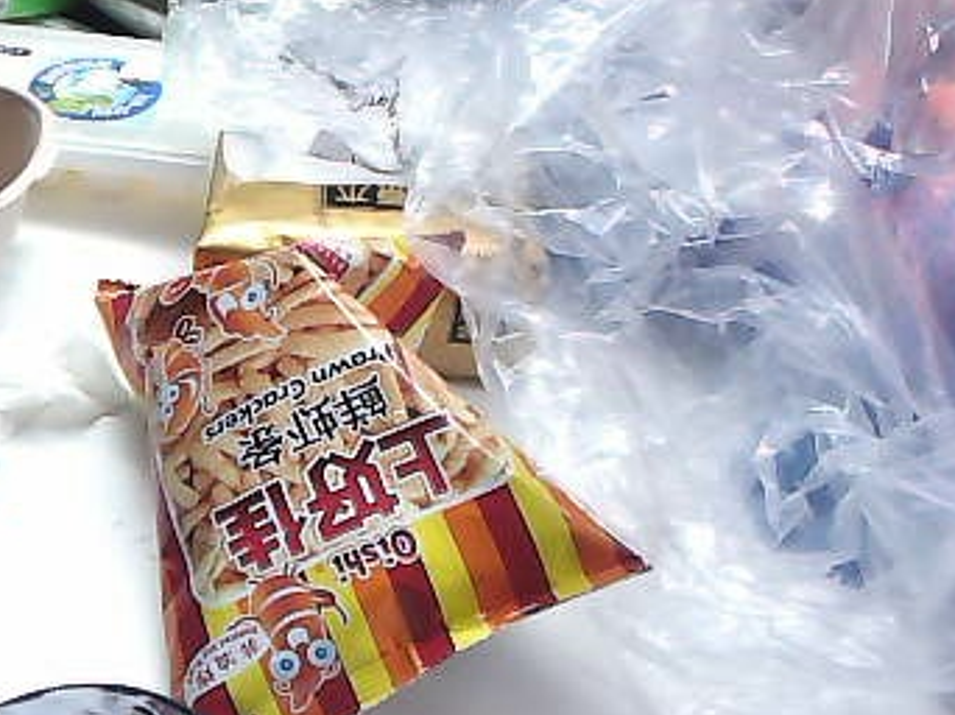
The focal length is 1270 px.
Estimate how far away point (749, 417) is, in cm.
34.7
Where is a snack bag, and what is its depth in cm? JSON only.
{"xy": [356, 532], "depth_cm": 37.8}
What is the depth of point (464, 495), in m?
0.380
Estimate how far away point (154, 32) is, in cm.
67.9
